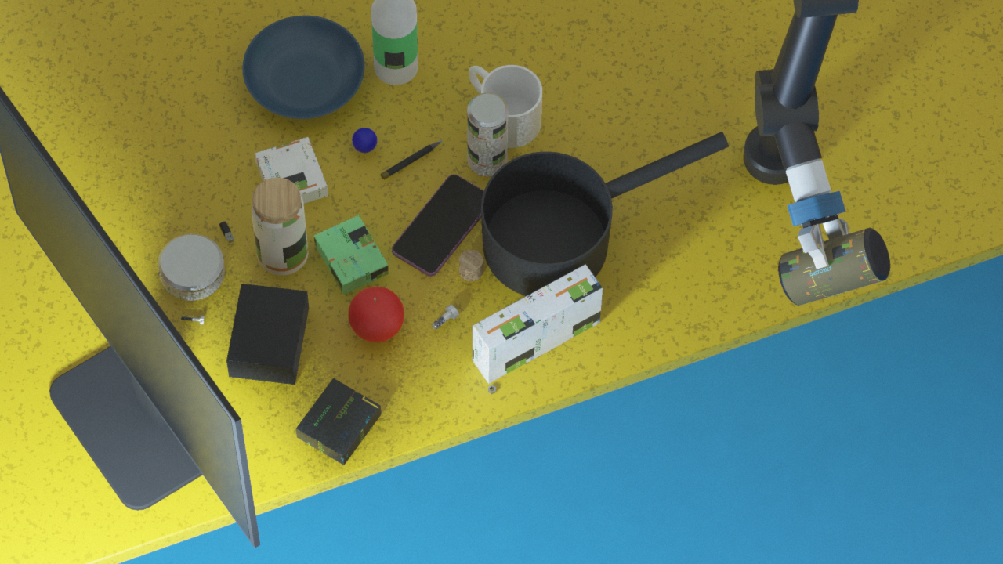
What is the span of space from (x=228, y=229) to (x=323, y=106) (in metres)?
0.226

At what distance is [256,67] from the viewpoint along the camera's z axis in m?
4.170

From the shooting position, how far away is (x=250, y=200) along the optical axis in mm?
4091

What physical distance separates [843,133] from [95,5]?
103.7 centimetres

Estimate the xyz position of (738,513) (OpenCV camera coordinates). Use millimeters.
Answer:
(351, 343, 4571)

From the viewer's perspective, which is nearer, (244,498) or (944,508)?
(244,498)

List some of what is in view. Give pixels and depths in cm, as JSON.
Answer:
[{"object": "box", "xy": [537, 323], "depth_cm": 389.8}]

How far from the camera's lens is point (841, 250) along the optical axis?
3.694 m

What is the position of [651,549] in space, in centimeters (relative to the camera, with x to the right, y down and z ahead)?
(22.1, 39.4, 454.2)

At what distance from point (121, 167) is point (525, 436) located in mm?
841

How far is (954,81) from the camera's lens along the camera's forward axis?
4.188 meters

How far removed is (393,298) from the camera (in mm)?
3955

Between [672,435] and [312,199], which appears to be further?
[672,435]

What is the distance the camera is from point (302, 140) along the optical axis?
4.104 meters

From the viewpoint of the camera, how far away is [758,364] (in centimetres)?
468.9

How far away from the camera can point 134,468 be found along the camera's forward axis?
3.893 meters

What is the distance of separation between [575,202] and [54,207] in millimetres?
754

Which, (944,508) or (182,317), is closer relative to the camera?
(182,317)
